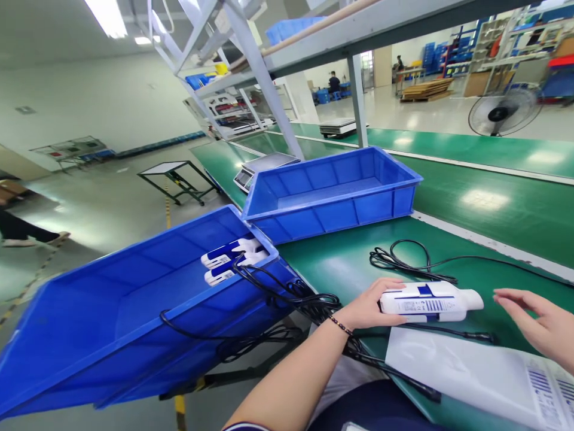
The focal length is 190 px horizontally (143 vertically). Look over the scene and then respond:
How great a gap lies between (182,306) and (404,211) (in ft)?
1.93

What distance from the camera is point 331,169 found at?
72.5cm

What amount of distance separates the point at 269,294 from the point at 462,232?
1.716 ft

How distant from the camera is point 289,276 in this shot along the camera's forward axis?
0.54m

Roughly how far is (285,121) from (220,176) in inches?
27.72

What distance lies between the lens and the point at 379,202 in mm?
472

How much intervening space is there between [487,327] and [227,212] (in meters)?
0.75

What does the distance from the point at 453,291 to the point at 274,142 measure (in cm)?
253.4

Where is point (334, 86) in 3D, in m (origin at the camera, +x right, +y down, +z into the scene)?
(1.543, -5.491, 5.893)

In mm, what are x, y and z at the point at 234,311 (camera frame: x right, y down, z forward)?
(-118, 304, 490)

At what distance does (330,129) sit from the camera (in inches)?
53.52

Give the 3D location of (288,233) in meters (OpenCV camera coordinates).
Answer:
(0.011, 0.075, 0.588)

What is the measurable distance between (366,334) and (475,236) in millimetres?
409

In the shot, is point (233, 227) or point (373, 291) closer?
point (373, 291)

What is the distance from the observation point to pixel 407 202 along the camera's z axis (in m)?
0.47

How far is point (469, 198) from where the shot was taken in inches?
19.54

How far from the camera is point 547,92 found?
4.981 ft

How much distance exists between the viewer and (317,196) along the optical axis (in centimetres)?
81.0

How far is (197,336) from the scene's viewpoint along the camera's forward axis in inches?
18.45

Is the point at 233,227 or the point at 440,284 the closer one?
the point at 440,284
